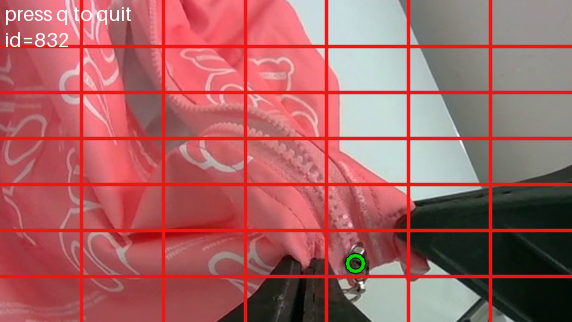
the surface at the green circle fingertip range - 18 mm
